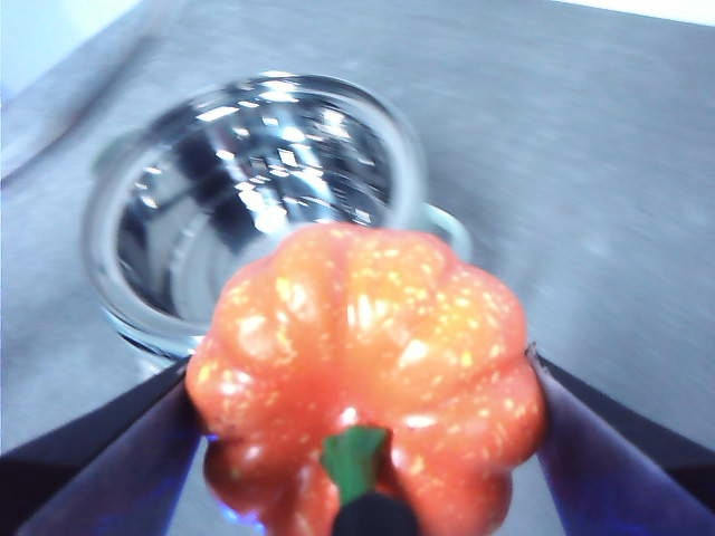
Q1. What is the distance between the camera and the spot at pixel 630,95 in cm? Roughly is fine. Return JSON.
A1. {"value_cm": 53}

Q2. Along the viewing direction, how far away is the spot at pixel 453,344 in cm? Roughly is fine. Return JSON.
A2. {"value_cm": 9}

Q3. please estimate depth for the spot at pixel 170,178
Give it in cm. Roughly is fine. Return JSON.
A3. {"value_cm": 42}

